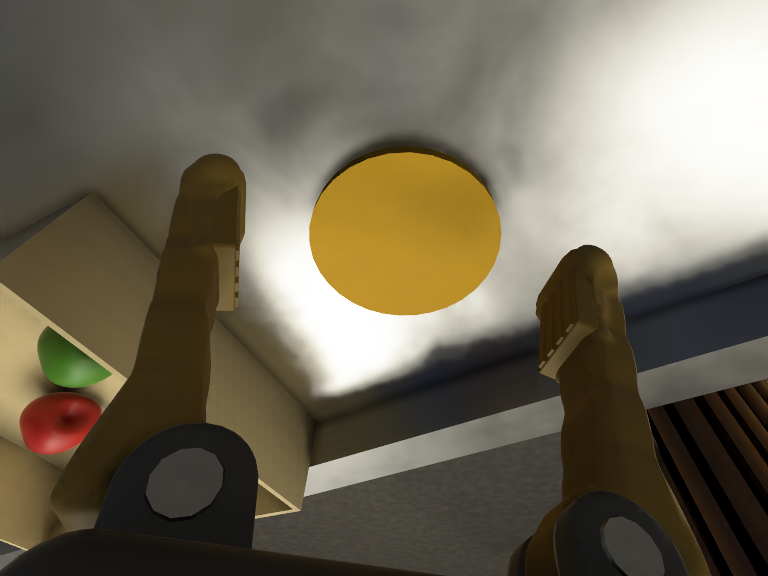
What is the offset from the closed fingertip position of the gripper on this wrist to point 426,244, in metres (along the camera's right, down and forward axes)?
(0.011, -0.002, 0.036)

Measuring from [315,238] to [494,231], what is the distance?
2.90 inches

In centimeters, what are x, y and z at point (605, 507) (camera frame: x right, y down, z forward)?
(3.5, 3.5, 6.5)

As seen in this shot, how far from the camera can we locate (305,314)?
20.7 centimetres

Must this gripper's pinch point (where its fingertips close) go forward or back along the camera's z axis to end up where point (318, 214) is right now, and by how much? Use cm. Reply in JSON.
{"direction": "forward", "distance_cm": 2.9}

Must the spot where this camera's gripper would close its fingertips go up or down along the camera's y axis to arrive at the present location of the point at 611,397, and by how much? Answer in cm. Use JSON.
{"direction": "down", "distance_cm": 4.0}

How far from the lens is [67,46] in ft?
0.442

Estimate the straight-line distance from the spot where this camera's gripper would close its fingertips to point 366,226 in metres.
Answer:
0.036

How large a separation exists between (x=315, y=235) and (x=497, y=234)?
75 millimetres

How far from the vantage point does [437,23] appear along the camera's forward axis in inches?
4.99

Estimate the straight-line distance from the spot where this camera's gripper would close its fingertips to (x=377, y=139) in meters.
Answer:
0.042

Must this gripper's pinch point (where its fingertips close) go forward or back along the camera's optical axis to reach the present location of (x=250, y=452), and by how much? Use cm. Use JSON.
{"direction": "back", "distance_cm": 7.7}

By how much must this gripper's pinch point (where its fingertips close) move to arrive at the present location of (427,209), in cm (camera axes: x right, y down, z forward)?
(1.0, -1.4, 2.6)

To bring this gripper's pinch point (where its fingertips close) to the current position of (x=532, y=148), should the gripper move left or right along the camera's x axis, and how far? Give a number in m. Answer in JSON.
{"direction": "right", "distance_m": 0.048}

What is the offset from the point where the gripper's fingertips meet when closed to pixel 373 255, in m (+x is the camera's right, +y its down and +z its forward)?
(-0.011, 0.002, 0.041)

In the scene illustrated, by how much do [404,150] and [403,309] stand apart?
0.076 m

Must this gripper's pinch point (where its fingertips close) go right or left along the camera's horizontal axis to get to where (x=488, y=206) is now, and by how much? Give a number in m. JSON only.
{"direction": "right", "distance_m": 0.034}

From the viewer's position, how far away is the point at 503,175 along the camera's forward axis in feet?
0.515

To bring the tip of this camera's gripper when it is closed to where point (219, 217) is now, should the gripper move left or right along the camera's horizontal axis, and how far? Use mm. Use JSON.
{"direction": "left", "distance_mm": 47}

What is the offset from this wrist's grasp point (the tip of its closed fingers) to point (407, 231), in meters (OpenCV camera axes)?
(0.003, -0.007, 0.033)
